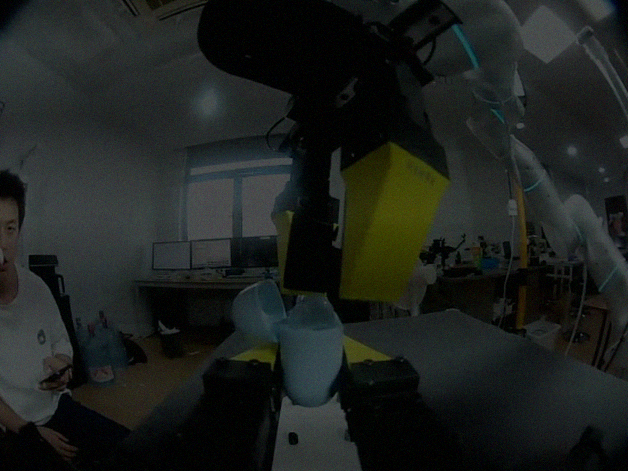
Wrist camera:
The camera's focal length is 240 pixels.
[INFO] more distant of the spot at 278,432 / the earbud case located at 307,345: the spot at 278,432
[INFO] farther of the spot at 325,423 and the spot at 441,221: the spot at 441,221
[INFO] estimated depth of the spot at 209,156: 305.4 cm
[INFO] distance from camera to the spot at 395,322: 62.5 cm
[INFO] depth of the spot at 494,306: 124.5 cm
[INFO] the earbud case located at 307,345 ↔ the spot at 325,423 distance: 23.3 cm
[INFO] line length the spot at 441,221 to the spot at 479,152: 136.8 cm
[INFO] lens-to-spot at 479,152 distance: 280.6 cm
